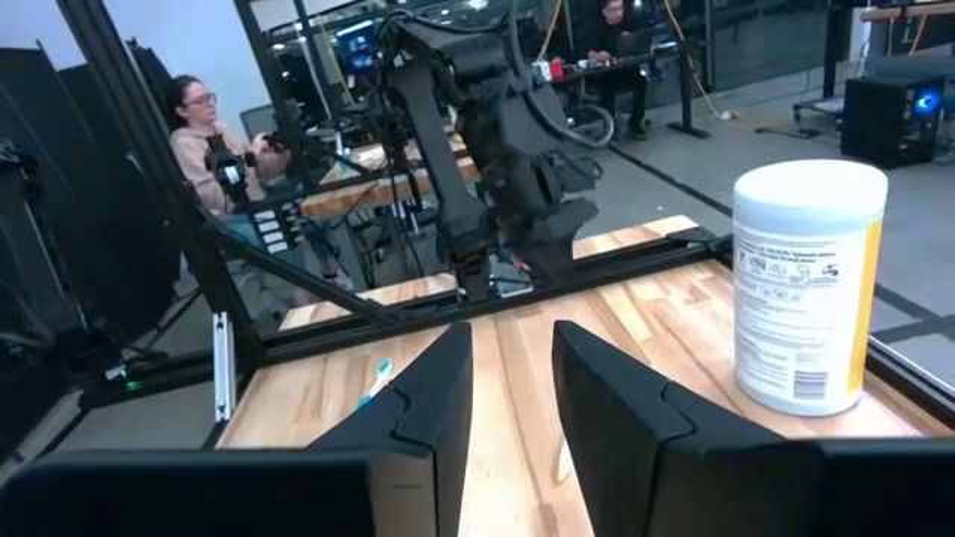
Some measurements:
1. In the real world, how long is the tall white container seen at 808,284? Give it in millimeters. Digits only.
230
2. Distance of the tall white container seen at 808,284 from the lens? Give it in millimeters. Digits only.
385
